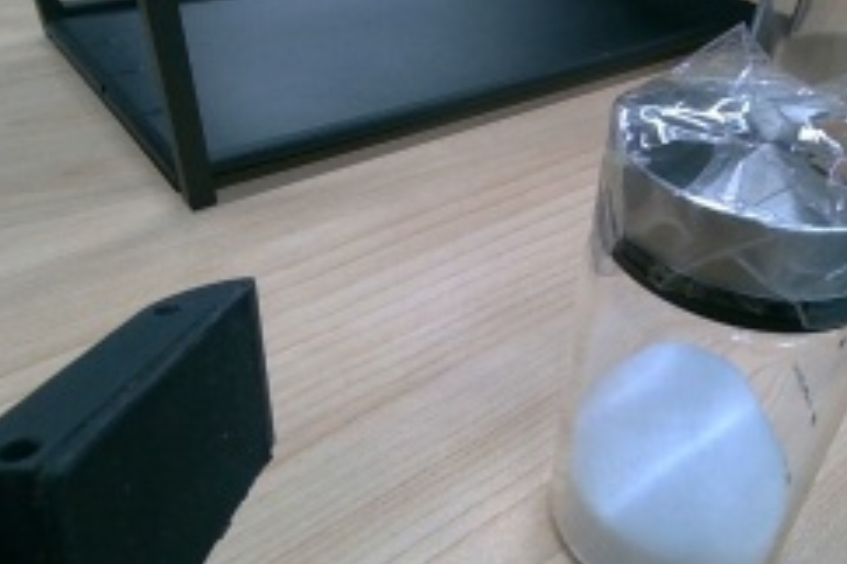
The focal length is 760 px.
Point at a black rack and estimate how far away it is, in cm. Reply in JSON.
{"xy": [264, 71], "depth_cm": 38.4}
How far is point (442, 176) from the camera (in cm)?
34.6
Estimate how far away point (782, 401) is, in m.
0.149
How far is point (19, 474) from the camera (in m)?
0.056
